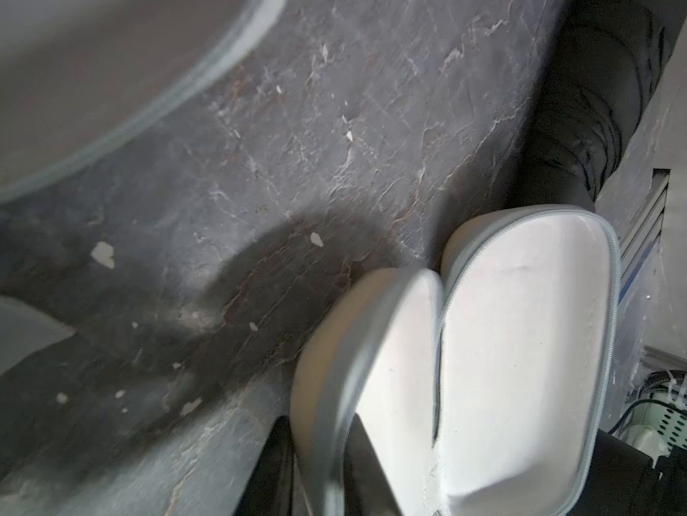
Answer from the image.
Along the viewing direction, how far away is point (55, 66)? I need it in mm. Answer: 60 mm
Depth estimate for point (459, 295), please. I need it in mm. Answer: 151 mm
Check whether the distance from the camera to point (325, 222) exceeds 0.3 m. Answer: no
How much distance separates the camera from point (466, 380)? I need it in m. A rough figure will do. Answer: 0.17 m
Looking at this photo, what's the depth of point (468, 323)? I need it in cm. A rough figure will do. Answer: 16 cm
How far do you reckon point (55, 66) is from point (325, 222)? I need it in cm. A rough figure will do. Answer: 8 cm
